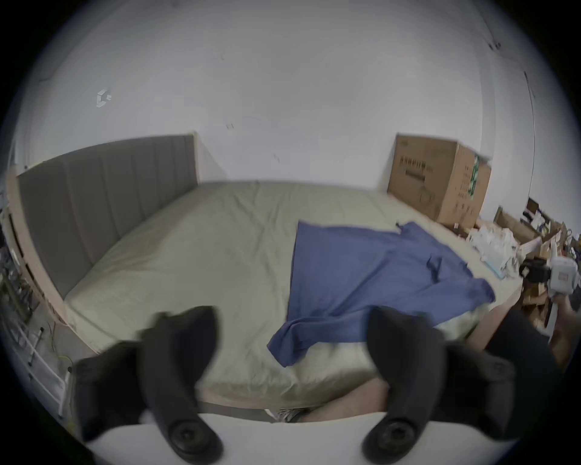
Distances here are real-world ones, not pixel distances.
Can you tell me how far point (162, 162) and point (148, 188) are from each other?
177 millimetres

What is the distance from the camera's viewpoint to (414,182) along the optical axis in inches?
37.56

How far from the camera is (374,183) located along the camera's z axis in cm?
127.8

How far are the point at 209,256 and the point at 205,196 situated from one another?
565 mm

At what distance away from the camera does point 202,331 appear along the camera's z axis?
69 millimetres

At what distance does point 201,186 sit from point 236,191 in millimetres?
346

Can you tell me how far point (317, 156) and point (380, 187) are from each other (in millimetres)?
604

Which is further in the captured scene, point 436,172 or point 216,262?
point 436,172

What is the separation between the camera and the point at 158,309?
0.252 meters

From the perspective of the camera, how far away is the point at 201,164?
3.636 feet

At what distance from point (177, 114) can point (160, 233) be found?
1.028 meters

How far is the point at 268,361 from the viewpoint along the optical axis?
0.691 feet

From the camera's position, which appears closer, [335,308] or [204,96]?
[335,308]

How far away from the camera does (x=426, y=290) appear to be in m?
0.318

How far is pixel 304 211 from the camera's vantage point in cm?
72.0

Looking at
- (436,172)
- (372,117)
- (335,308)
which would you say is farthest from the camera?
(372,117)

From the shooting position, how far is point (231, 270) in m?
0.381

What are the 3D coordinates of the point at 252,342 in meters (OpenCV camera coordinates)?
(-0.061, 0.176, 0.236)

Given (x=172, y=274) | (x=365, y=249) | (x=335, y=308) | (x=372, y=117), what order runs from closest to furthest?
(x=335, y=308)
(x=172, y=274)
(x=365, y=249)
(x=372, y=117)

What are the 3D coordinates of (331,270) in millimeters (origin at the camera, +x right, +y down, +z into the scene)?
(97, 89, 397)

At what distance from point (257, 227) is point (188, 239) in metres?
0.232

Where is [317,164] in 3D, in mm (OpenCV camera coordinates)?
(195, -501, 1188)
